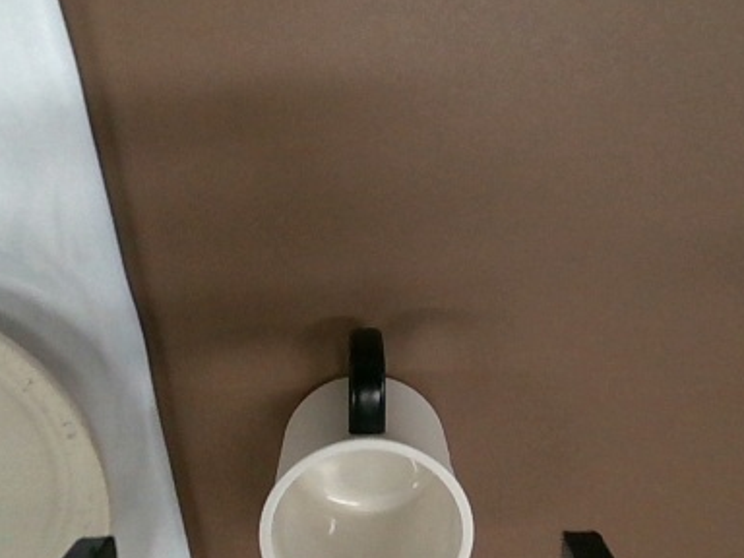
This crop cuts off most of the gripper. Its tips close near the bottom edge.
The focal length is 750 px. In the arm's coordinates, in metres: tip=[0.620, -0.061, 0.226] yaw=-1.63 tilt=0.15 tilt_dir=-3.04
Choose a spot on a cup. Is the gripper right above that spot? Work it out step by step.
Cup: pixel (367, 518)
Where the gripper would land: (353, 275)
Offset right in the picture ≈ 0.003 m
Offset up in the picture ≈ -0.140 m
Picture right, in the arm's axes = (cos(yaw), sin(yaw)) = (cos(-1.63), sin(-1.63)) = (-0.059, -0.998)
Picture up, in the arm's axes = (-sin(yaw), cos(yaw)) = (0.998, -0.059)
Move = offset right * picture right + offset up * picture up = 0.003 * (-0.059, -0.998) + (-0.140) * (0.998, -0.059) = (-0.140, 0.005) m
Goal = tip + move = (0.620, -0.061) + (-0.140, 0.005) = (0.480, -0.056) m
Length of the move = sqrt((-0.140)^2 + 0.005^2) = 0.140 m
Lined up (within 0.02 m)? 0.140 >= 0.02, so no
